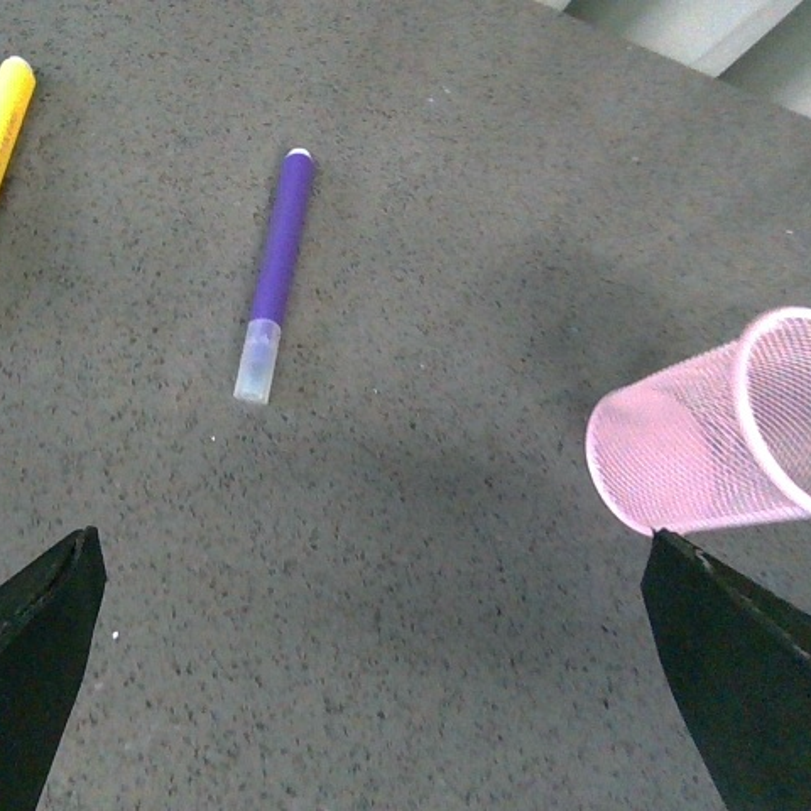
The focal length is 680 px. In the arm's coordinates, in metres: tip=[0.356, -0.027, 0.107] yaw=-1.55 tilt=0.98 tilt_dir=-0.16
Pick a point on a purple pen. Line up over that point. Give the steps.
Purple pen: at (277, 272)
Going straight down, the gripper lands at: (201, 657)
Error right in the picture: about 0.018 m
Error up in the picture: about 0.165 m
Picture right, in the arm's axes = (cos(yaw), sin(yaw)) = (cos(-1.55), sin(-1.55)) = (0.021, -1.000)
Picture up, in the arm's axes = (-sin(yaw), cos(yaw)) = (1.000, 0.021)
Move = error right * picture right + error up * picture up = 0.018 * (0.021, -1.000) + 0.165 * (1.000, 0.021) = (0.165, -0.015) m
Goal = tip + move = (0.356, -0.027) + (0.165, -0.015) = (0.521, -0.042) m
Length of the move = sqrt(0.165^2 + (-0.015)^2) = 0.166 m
Already lined up (within 0.02 m)? 0.166 >= 0.02, so no
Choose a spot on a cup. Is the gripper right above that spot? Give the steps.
Cup: at (725, 446)
Going straight down, the gripper lands at: (201, 657)
Error right in the picture: about 0.184 m
Error up in the picture: about 0.075 m
Picture right, in the arm's axes = (cos(yaw), sin(yaw)) = (cos(-1.55), sin(-1.55)) = (0.021, -1.000)
Picture up, in the arm's axes = (-sin(yaw), cos(yaw)) = (1.000, 0.021)
Move = error right * picture right + error up * picture up = 0.184 * (0.021, -1.000) + 0.075 * (1.000, 0.021) = (0.079, -0.182) m
Goal = tip + move = (0.356, -0.027) + (0.079, -0.182) = (0.435, -0.209) m
Length of the move = sqrt(0.079^2 + (-0.182)^2) = 0.198 m
Lined up (within 0.02 m)? 0.198 >= 0.02, so no
